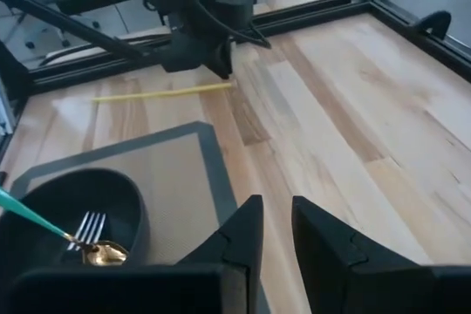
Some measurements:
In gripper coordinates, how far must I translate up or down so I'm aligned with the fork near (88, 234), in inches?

In the end effector's frame, the vertical correction needed to align with the fork near (88, 234) is 4.9 in down.

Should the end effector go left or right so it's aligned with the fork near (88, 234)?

Easy: left.

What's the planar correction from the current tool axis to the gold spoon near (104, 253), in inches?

Move 6.2 in to the left and 5.1 in down.

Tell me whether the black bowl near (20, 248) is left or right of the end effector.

Left, judging by the image.

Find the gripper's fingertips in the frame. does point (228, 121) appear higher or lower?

In the frame, point (228, 121) appears higher than the gripper's fingertips.

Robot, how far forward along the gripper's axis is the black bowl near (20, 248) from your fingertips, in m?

0.126 m in the pointing direction.

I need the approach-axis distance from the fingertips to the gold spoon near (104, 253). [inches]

5.2 in along the approach axis.

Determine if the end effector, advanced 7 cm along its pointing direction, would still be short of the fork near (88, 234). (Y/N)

Y

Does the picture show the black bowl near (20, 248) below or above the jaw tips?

In the picture, the black bowl near (20, 248) is below the jaw tips.

